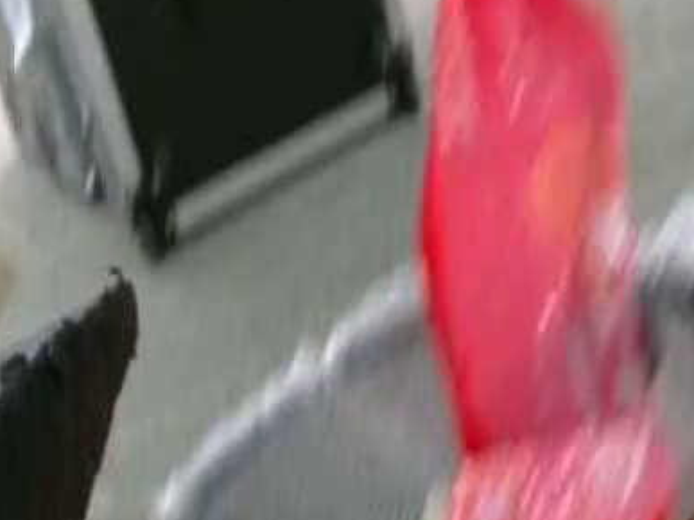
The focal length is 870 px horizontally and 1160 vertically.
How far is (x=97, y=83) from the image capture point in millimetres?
1222

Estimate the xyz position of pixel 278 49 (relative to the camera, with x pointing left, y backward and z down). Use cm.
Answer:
(9.7, -131.0, -23.3)

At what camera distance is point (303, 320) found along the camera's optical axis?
1075mm

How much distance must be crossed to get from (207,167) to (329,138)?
19.4 cm

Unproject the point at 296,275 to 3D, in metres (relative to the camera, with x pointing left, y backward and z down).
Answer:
(0.063, -1.152, 0.016)

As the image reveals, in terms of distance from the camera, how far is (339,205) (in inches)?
49.80

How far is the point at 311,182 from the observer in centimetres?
135.3

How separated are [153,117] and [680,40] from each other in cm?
78.7

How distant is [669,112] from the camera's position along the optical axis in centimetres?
113.9

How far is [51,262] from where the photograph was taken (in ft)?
4.660

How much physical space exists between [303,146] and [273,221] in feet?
0.388

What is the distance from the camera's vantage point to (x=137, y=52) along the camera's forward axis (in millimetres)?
1231

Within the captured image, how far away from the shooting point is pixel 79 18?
1.191 metres

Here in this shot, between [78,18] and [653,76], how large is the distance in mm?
801

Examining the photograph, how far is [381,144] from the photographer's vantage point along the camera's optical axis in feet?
4.512

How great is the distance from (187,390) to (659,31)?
0.837 meters

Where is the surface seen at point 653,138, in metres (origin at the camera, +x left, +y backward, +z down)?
(-0.402, -1.107, -0.119)
